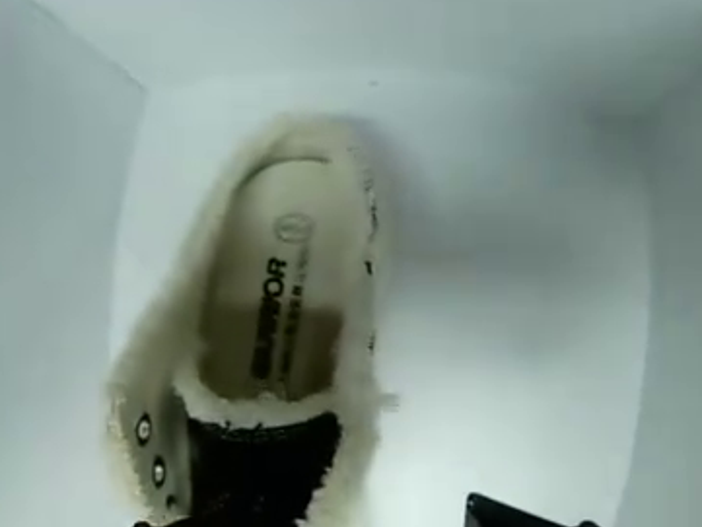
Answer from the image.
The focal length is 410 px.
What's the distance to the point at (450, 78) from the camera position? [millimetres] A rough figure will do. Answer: 201 mm.
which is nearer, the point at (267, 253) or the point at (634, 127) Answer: The point at (267, 253).
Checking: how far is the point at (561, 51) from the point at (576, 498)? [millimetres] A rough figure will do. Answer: 226 mm.
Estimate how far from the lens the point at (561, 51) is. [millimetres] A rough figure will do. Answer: 161 mm.
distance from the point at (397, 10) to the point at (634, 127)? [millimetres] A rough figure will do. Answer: 150 mm.
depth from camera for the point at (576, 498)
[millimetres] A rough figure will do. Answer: 166 mm.
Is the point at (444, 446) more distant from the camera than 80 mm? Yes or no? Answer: Yes.
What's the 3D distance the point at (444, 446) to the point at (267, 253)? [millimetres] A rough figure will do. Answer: 119 mm.
